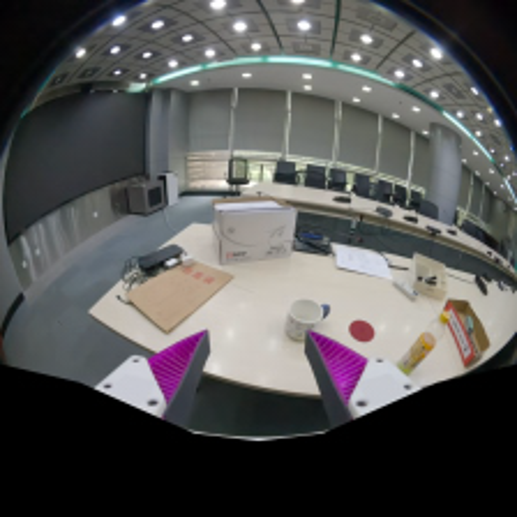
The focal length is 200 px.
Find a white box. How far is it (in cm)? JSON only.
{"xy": [255, 229], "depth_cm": 77.6}
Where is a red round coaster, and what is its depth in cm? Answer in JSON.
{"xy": [363, 331], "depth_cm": 53.0}
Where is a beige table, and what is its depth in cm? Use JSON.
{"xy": [231, 296], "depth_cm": 65.7}
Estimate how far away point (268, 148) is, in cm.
469.0
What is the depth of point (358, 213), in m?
1.85
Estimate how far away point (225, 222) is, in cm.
72.3
